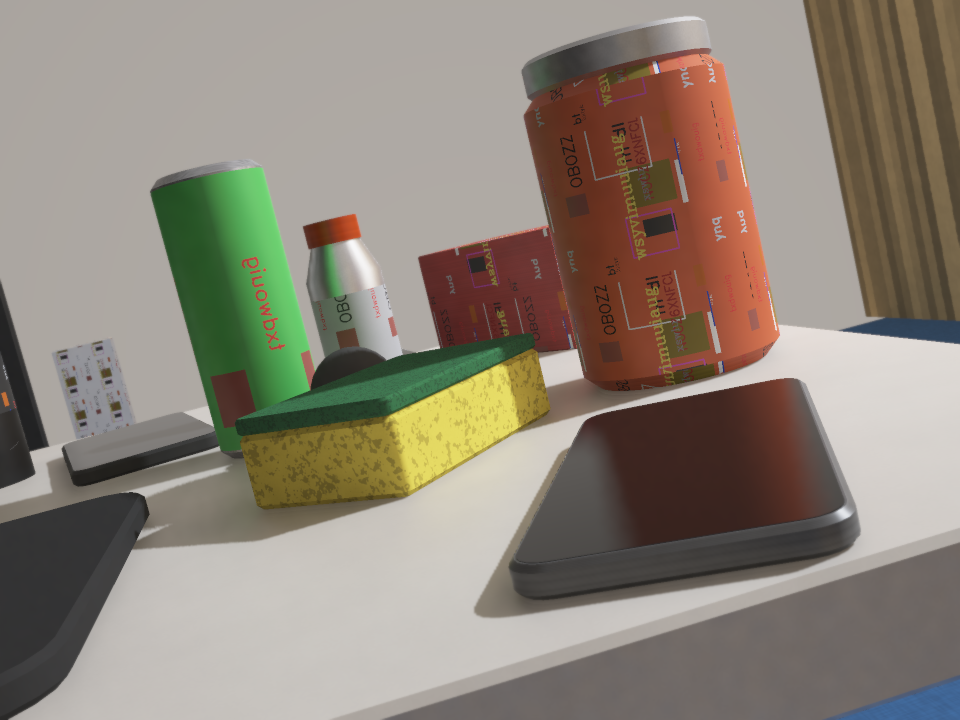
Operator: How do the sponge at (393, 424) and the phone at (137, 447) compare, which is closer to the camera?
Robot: sponge
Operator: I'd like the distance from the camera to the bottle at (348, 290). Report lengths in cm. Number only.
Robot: 59.5
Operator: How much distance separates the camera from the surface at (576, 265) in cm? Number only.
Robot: 44.8
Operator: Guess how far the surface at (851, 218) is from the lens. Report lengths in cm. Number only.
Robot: 554.0
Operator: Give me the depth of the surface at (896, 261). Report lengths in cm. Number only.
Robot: 526.9
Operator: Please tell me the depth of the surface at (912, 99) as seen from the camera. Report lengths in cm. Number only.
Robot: 484.6
